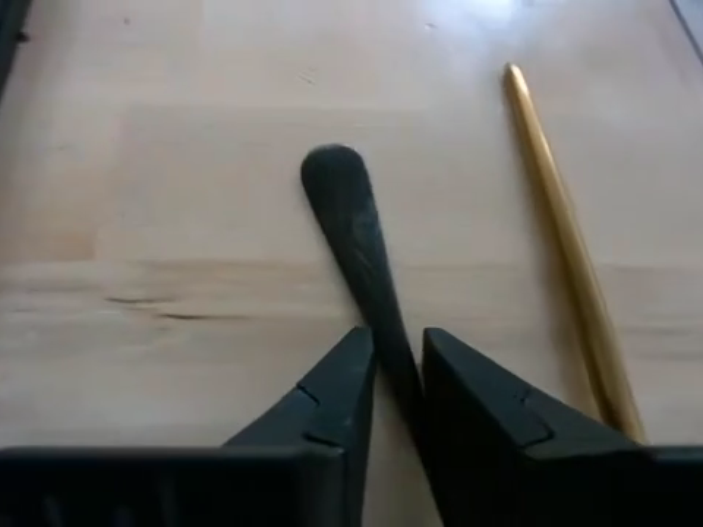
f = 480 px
Q: Tell me the distance between the gold handle located at 568,240 and the black utensil located at 353,220. No need to be exact.
A: approx. 0.05 m
Q: The spot at pixel 391,113 to the spot at pixel 267,274, how far? No need to be exact.
A: approx. 0.06 m
Q: How far away does the black utensil located at 353,220 sit from the point where this was shot? No need to be exact.
A: approx. 0.12 m
Q: Is it the case that the gold handle located at 568,240 lies farther from the camera than the spot at pixel 131,32?
A: no
Q: Depth to the spot at pixel 129,126, please. No need to be exact.
A: approx. 0.13 m
